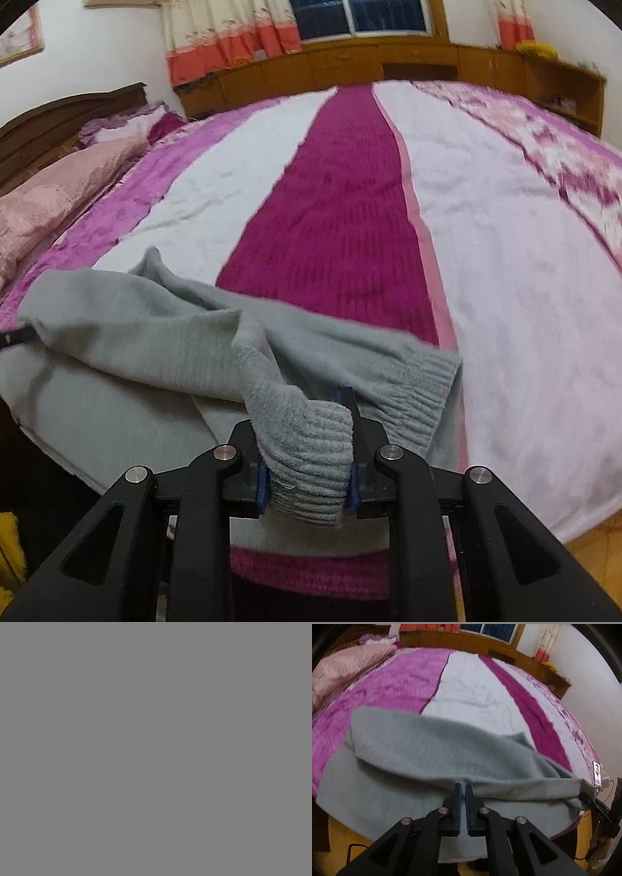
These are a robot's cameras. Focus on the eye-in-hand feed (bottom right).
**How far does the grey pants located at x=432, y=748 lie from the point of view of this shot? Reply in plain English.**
The camera is 18cm from the grey pants located at x=432, y=748.

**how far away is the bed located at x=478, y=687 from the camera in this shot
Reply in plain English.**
About 38cm.

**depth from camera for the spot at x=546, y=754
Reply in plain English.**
Its depth is about 26cm.

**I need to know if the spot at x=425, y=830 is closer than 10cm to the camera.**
Yes

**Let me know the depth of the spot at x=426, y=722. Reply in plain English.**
I'd say 20cm.

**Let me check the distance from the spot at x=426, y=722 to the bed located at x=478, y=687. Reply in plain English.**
30cm or so.

